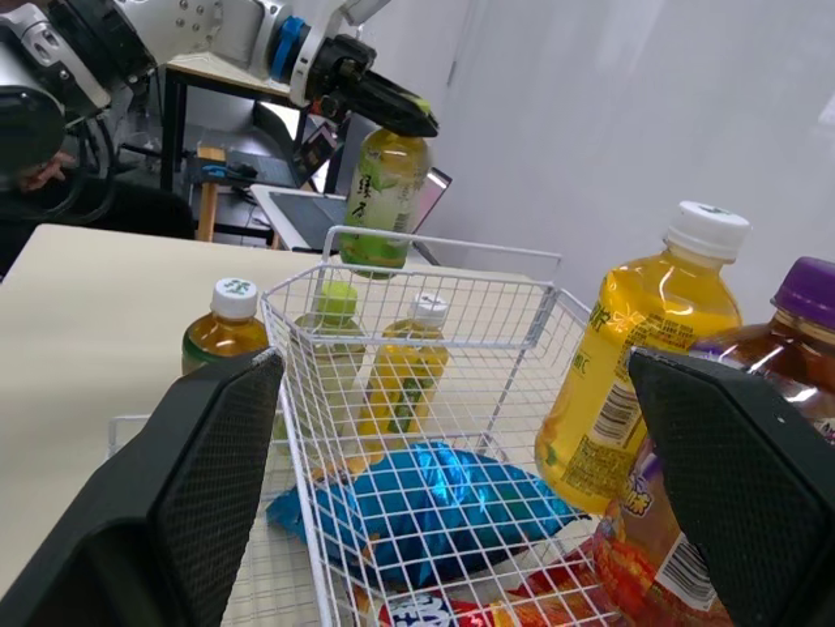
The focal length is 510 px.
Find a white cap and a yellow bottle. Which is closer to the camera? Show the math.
White cap: at (236, 294), depth ≈ 34.2 cm
Yellow bottle: at (668, 299), depth ≈ 21.4 cm
Compare the depths: 21.4 < 34.2
Closer to the camera: yellow bottle
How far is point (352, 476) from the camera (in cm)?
28.6
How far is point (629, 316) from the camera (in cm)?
22.2
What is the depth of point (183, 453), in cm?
6.2
